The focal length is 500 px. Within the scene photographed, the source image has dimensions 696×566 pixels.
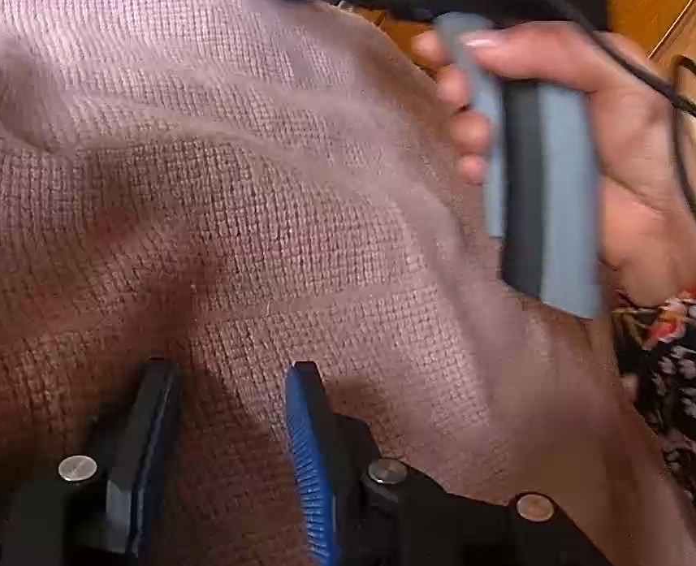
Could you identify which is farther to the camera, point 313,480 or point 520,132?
point 520,132

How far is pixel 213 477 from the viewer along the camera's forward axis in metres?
0.10

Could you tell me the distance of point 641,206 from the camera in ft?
0.52

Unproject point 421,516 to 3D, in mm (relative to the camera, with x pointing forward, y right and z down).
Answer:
(73, 13, 37)

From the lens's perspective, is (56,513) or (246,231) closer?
(56,513)

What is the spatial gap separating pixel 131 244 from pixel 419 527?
0.09 metres

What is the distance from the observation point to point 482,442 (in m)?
0.16

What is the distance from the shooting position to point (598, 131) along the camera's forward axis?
15.7cm

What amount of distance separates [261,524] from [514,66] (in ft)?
0.52

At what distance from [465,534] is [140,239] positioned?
0.10m

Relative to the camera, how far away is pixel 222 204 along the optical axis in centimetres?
13.6

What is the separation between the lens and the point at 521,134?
0.556 ft

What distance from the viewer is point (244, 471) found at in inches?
4.29

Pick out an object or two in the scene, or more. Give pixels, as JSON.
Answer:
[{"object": "pink knitted sweater", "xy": [48, 179]}]

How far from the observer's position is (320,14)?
240 mm

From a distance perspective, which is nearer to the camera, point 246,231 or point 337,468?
point 337,468

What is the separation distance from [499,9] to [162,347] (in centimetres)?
15.7

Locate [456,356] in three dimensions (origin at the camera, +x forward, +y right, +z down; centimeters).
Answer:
(17.0, 3.8, 2.6)
